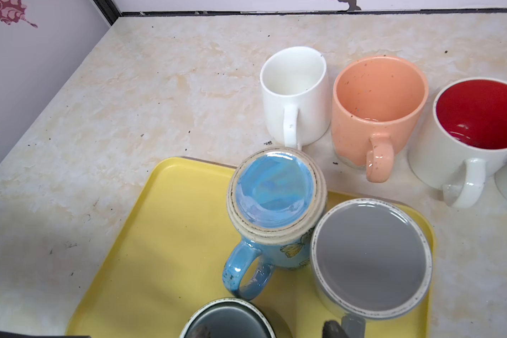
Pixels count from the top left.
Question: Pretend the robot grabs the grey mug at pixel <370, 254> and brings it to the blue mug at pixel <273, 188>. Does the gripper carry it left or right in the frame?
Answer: left

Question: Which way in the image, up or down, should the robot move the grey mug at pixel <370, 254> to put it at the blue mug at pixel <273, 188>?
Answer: up

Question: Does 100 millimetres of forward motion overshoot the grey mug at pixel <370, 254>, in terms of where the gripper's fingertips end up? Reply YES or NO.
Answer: YES

